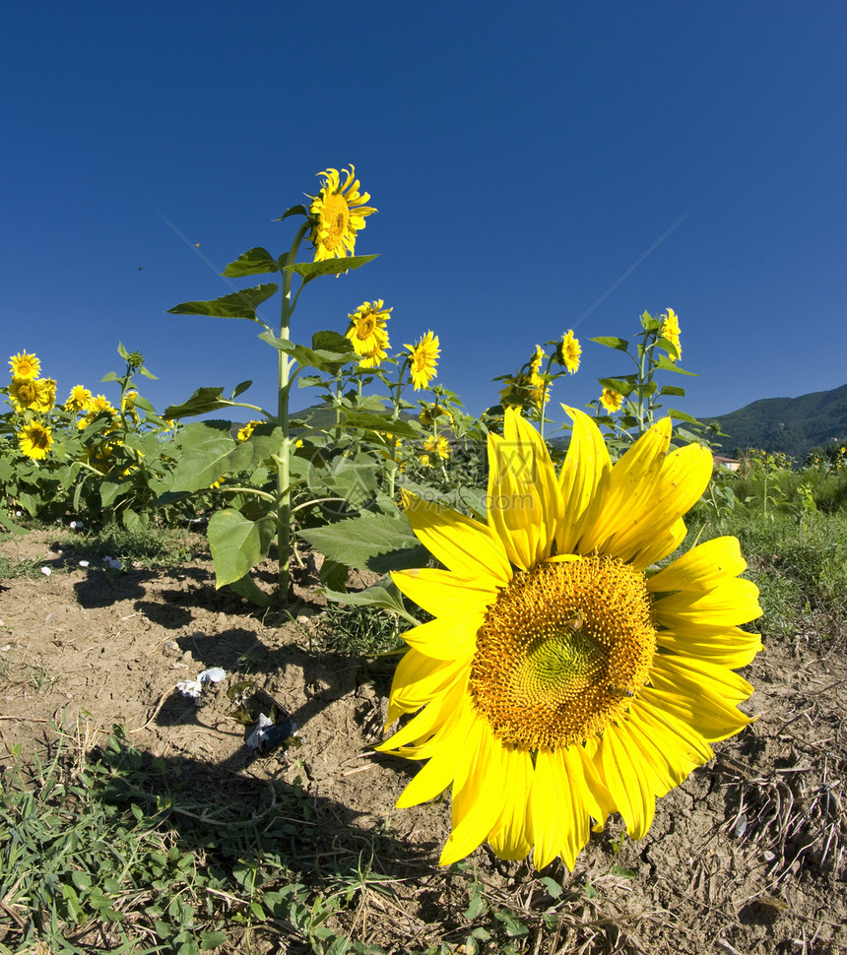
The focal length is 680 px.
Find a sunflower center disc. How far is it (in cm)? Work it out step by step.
Position in the image: (562, 652)
Edge pixels: (497, 734), (629, 567)
Apparent span = √((629 − 497)² + (734 − 567)²) = 213 px
Physical span ≈ 10.9 cm
Depth = focal length × physical span / apparent span = 680 × 10.9 / 213 = 34.8 cm
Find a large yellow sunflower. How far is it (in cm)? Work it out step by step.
Position in the image: (569, 642)
Edge pixels: (498, 855), (656, 425)
Apparent span = √((656 − 498)² + (855 − 425)²) = 458 px
Physical span ≈ 23.1 cm
Depth = focal length × physical span / apparent span = 680 × 23.1 / 458 = 34.3 cm
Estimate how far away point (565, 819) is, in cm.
34.9
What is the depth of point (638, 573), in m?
0.356
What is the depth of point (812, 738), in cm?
46.7
